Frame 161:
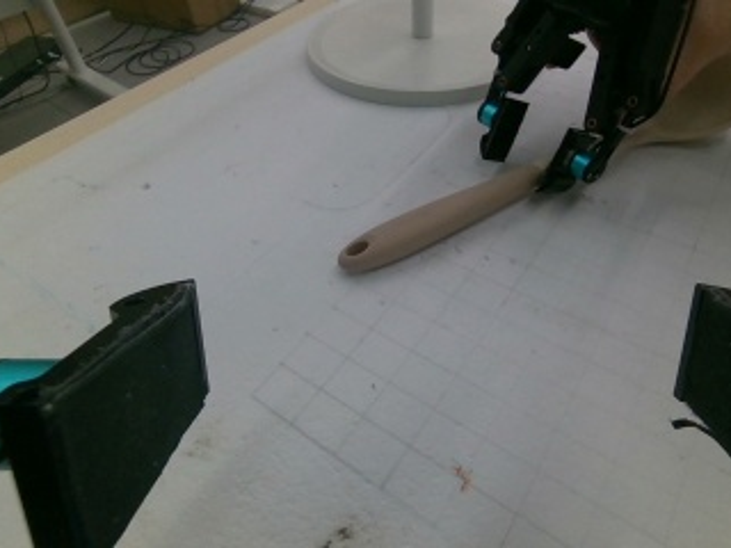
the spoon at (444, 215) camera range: 27.6 cm.
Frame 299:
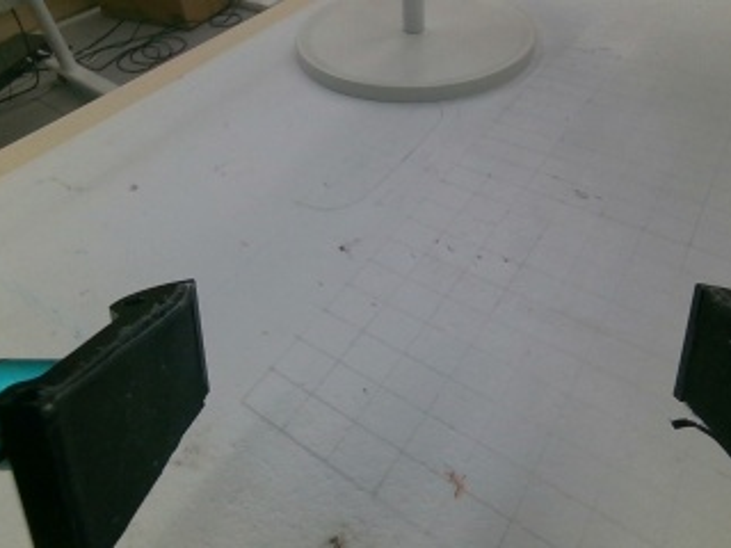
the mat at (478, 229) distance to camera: 28.1 cm.
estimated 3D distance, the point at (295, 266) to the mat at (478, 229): 10.5 cm.
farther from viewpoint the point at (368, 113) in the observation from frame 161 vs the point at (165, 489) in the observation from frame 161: The point at (368, 113) in the observation from frame 161.
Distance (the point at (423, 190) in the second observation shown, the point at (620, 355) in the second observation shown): 14.9 cm.
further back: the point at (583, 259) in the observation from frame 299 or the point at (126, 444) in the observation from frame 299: The point at (583, 259) in the observation from frame 299.
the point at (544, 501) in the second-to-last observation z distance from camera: 18.2 cm.
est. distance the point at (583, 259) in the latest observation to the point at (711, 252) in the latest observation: 7.0 cm.
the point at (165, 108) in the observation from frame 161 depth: 41.0 cm.
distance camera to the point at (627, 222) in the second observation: 27.7 cm.
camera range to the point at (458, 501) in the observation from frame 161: 18.4 cm.
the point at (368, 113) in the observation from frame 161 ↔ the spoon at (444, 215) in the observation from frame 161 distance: 14.7 cm.
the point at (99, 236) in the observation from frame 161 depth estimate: 30.3 cm.
